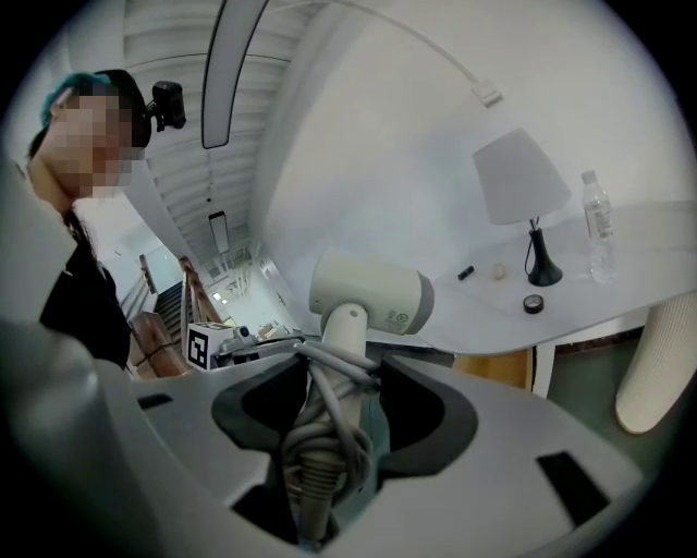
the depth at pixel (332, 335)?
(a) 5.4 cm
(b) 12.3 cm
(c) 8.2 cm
b
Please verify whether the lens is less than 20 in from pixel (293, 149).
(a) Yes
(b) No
b
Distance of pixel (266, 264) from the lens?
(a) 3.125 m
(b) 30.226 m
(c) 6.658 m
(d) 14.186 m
a
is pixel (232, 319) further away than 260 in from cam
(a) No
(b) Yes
a
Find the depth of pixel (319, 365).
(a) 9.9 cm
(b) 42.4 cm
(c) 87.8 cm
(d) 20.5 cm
a
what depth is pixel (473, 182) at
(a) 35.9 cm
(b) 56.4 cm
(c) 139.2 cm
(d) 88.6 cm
b
